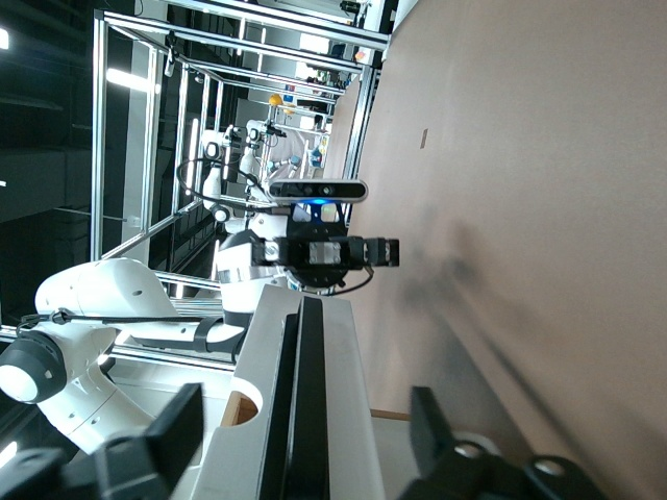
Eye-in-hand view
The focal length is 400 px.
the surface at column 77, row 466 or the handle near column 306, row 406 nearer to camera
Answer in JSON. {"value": "surface at column 77, row 466"}
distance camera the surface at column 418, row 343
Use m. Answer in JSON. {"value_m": 0.507}
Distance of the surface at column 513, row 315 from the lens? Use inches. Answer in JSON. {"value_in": 11.9}
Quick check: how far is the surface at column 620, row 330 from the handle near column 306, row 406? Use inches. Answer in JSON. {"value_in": 6.4}
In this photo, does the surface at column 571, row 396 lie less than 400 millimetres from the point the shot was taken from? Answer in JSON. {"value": true}
